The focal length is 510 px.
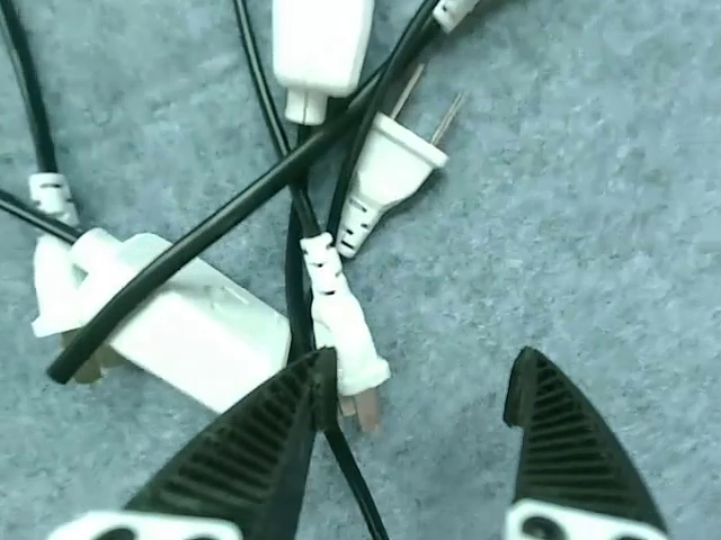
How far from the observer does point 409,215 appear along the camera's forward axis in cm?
16.1

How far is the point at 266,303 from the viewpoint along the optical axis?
163 millimetres

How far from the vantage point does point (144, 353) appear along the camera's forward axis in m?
0.135

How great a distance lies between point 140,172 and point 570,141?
132 millimetres

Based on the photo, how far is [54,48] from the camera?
142 mm

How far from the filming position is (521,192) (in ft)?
0.537

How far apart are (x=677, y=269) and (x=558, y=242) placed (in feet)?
0.145

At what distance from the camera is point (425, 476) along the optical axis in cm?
18.2

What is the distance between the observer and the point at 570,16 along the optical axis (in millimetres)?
154

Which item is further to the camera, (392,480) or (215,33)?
(392,480)

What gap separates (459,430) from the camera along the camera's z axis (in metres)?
0.180

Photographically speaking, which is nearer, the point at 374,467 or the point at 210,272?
the point at 210,272

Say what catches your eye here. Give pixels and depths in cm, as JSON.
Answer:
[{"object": "two-prong plug", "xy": [394, 163], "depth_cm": 14.3}]

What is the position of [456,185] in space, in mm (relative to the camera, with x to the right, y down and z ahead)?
(26, -27, 161)

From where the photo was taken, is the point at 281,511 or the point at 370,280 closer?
the point at 281,511

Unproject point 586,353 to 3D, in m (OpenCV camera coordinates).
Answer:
(0.074, 0.029, 0.178)

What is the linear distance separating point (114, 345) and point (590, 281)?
0.483ft

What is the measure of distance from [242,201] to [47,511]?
5.15 inches
